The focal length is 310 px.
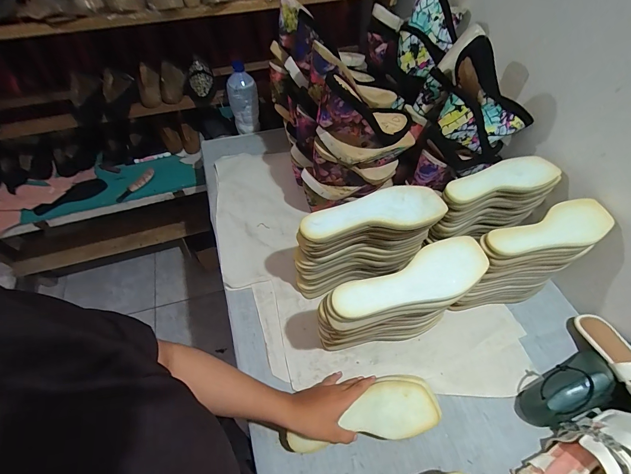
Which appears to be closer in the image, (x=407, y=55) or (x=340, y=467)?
(x=340, y=467)

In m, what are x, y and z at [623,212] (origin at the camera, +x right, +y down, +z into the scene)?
(0.518, -0.042, 0.528)

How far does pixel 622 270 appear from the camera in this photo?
0.553 metres

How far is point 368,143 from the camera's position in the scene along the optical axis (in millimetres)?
628

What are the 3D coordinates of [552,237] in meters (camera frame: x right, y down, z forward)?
(0.383, 0.001, 0.507)

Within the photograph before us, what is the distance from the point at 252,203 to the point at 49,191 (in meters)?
0.652

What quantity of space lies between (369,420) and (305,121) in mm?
548

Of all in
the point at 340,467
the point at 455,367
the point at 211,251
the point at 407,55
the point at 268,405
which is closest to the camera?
the point at 268,405

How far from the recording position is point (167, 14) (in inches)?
26.71

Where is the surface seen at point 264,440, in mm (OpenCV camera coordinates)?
(-81, 322, 497)

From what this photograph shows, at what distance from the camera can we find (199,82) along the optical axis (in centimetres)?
90.8

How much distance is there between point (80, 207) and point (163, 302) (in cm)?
61.7

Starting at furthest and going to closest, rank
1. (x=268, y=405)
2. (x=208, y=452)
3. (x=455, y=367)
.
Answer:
(x=455, y=367) → (x=268, y=405) → (x=208, y=452)

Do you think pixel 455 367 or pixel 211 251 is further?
pixel 211 251

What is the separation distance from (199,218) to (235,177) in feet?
2.068

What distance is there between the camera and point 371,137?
0.606 metres

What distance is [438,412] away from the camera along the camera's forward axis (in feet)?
1.642

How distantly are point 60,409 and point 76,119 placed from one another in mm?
895

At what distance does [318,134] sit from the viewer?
56.9 centimetres

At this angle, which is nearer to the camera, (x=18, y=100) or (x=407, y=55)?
(x=407, y=55)

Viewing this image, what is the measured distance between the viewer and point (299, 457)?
0.491 meters

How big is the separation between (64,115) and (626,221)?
1.251 metres

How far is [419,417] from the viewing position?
0.492m
